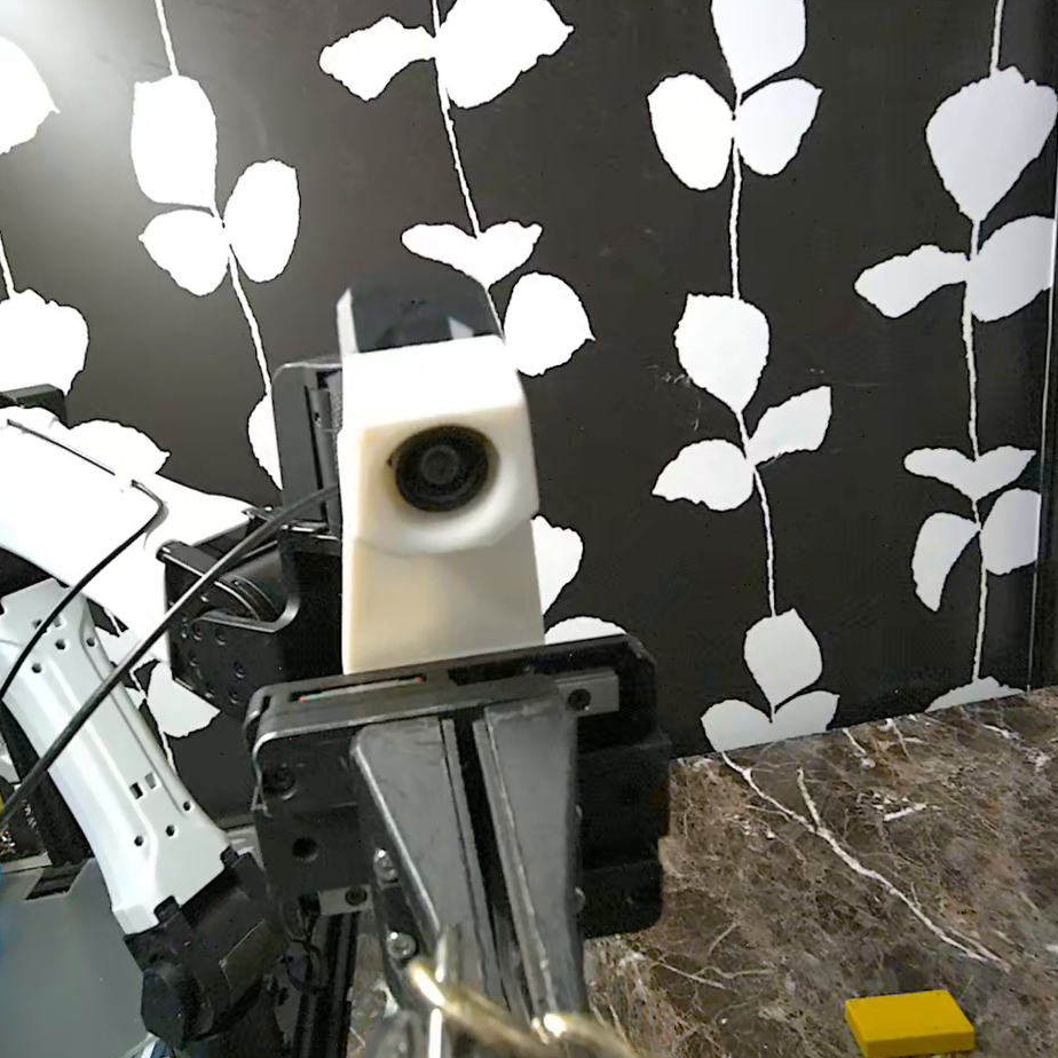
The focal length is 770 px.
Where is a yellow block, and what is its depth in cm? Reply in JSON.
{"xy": [900, 1025], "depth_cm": 44.4}
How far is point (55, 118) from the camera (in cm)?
61.4
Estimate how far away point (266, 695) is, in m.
0.191
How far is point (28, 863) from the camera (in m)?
0.794
